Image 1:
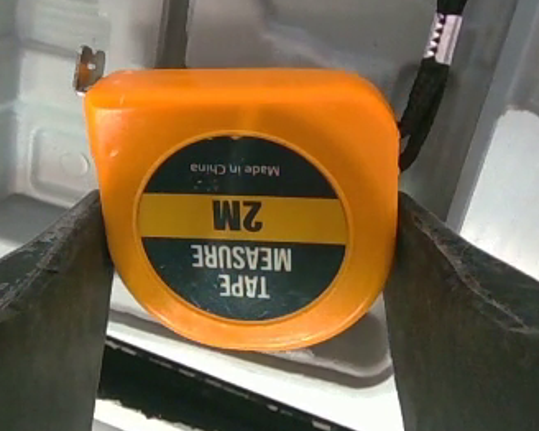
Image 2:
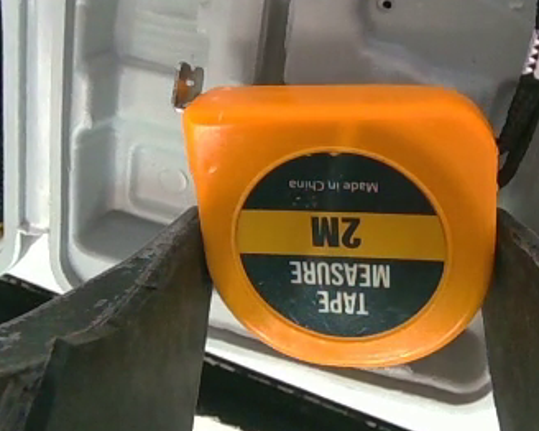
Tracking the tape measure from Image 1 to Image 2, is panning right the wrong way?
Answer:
No
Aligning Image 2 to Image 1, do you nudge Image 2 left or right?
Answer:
Left
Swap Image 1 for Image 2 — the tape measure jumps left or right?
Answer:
Right
